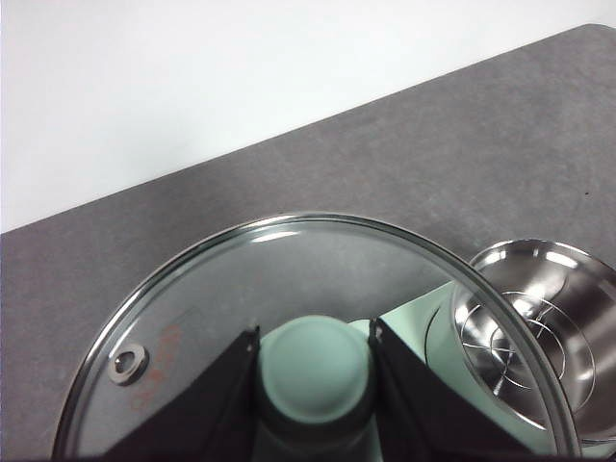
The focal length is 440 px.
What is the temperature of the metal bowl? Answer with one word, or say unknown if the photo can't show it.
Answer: Unknown
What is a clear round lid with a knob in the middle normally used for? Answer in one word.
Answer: Covering
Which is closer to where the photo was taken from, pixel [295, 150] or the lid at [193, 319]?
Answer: lid at [193, 319]
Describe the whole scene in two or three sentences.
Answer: A large clear lid with a metal rim and a round green knob fills the lower part of the view, with dark gripper fingers by the knob. A shiny metal bowl and something pale green sit behind it on the right. They are on a dark grey surface, with a plain white area beyond it.
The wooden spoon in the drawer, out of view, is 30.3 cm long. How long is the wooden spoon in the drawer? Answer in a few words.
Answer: 30.3 cm
